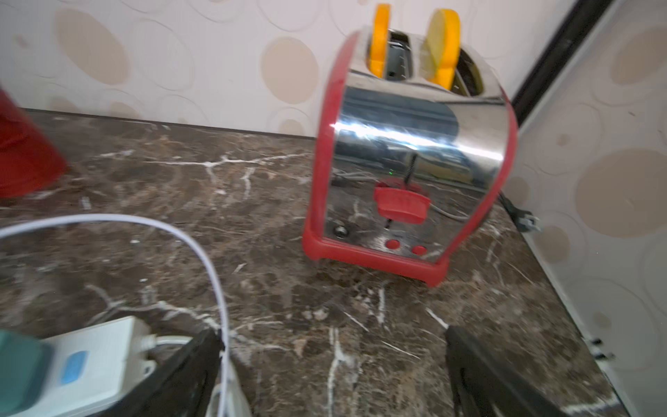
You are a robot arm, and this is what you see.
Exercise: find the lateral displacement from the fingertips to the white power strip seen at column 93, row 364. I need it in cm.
Left: 19.7 cm.
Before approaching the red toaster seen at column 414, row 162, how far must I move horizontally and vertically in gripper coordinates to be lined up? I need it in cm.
Right: 6.4 cm, up: 3.4 cm.
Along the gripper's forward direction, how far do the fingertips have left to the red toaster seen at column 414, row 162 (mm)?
119 mm.
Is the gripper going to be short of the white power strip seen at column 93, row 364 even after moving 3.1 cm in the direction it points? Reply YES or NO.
YES.
